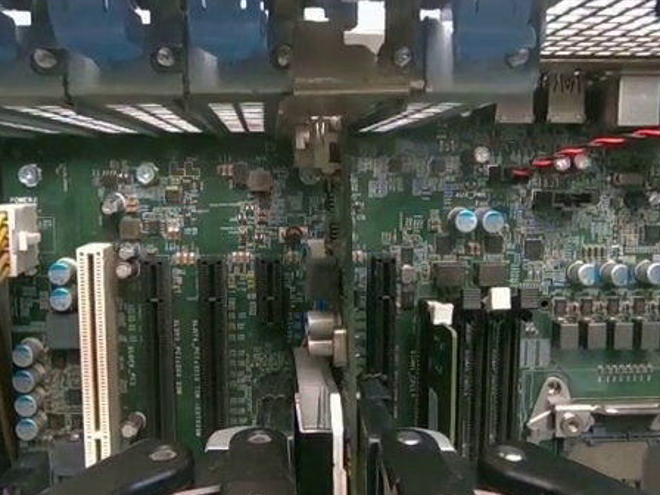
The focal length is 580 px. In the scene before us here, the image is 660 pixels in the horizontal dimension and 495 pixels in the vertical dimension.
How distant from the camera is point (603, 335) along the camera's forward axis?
0.722 feet

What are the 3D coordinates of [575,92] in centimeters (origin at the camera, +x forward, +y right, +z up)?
(19.9, 8.3, 5.3)

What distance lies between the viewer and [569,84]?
19.9 centimetres

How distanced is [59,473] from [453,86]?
0.640 feet

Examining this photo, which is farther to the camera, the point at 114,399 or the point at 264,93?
the point at 114,399

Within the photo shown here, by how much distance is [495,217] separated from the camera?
209mm

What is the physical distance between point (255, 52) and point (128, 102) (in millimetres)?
29

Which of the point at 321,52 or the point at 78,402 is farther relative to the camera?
the point at 78,402

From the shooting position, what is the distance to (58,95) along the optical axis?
3.77 inches

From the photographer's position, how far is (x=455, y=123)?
212mm

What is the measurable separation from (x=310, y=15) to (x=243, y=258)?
0.124m

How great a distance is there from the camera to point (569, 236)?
0.726ft

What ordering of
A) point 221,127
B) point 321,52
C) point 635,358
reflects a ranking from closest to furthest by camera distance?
point 321,52 < point 221,127 < point 635,358

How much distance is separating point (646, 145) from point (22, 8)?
21.2cm

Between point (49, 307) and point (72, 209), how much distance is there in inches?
1.41

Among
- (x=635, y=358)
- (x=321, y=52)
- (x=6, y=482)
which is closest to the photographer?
(x=321, y=52)

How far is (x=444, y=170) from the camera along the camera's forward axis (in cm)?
21.3

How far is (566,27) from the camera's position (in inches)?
5.54

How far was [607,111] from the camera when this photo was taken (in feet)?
0.638

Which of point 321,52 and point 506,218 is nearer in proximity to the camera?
point 321,52

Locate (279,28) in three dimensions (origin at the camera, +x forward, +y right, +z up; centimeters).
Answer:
(9.7, -0.9, 3.7)

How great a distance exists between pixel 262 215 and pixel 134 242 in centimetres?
4.7

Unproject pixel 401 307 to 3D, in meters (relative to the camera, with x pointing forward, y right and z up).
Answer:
(0.217, 0.026, -0.022)
